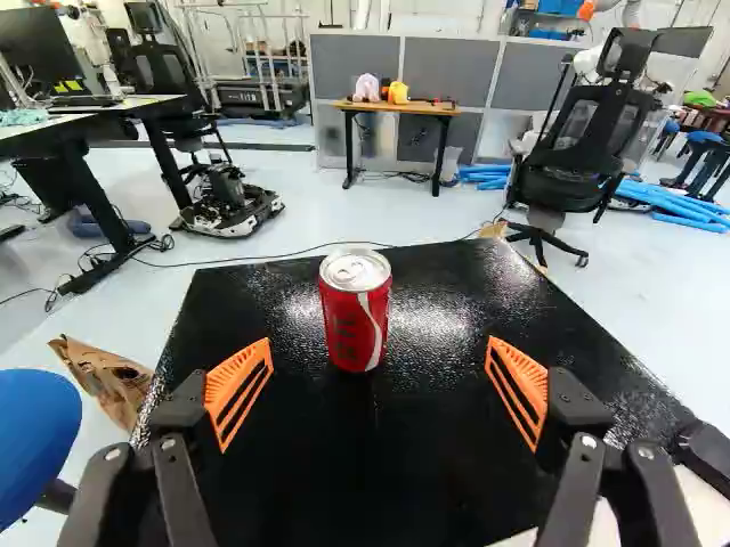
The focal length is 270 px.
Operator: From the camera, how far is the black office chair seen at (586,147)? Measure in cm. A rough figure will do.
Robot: 133
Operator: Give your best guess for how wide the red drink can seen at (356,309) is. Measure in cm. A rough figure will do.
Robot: 5
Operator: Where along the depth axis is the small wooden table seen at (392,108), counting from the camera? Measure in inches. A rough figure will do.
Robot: 83
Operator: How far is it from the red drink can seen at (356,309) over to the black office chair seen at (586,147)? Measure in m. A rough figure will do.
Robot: 1.70
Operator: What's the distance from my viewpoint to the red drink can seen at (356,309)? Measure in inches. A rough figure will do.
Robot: 8
